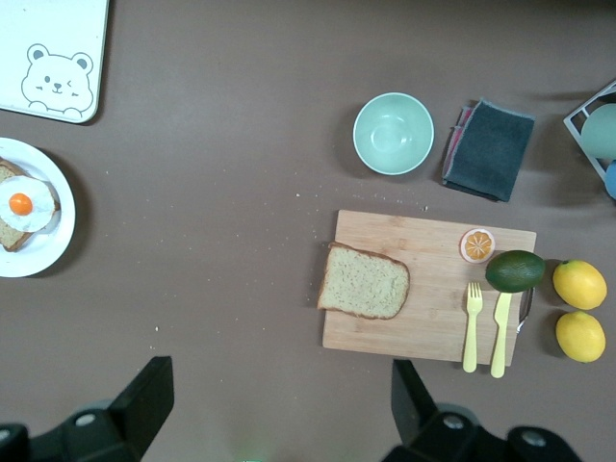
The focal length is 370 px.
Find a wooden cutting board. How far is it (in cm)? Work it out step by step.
Pixel: (428, 329)
Edge pixels: (421, 357), (437, 221)
Size in pixels = √((437 − 421)² + (357 − 221)²) = 137 px
Real size ≈ 23.7 cm
Distance = focal length × real size / size in pixels = 370 × 23.7 / 137 = 64.0 cm
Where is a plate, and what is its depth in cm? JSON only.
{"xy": [48, 244], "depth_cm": 61.2}
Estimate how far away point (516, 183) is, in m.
0.609
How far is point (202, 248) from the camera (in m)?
0.632
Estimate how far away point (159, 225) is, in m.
0.627
